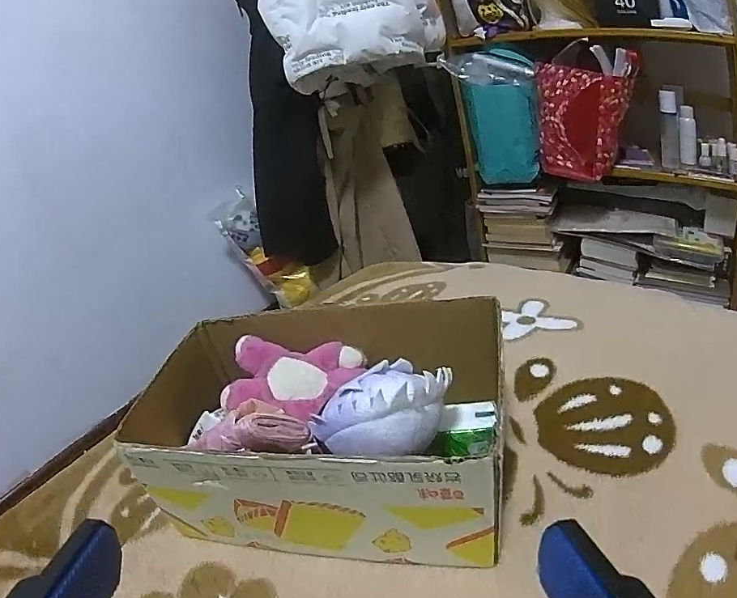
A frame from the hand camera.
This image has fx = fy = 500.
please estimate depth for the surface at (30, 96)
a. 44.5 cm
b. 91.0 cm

b

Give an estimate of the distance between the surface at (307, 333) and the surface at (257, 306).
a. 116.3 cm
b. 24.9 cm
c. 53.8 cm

a

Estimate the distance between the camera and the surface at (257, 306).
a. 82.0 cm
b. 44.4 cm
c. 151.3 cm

c

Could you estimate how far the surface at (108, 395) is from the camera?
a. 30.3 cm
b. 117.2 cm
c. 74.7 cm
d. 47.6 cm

b

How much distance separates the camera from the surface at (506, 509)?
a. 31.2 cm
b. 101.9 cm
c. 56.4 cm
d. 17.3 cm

a

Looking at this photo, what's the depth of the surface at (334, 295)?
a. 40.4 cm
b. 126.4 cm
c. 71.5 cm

c

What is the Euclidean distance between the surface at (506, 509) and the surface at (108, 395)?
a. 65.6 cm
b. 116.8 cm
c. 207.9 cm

b

